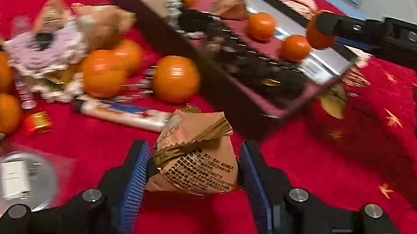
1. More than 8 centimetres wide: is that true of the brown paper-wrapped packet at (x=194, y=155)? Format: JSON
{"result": false}
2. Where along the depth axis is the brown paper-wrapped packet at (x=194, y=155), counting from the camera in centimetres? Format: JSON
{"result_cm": 10.3}
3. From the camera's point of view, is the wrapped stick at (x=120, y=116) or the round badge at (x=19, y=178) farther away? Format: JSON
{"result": "wrapped stick"}
